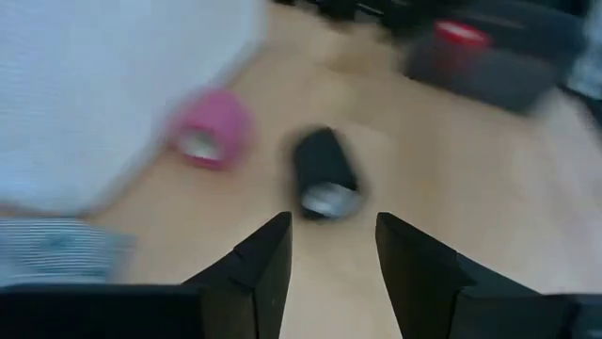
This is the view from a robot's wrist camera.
Distance, please: fingertips to the black roll. Use cm. Leave out the unit.
10
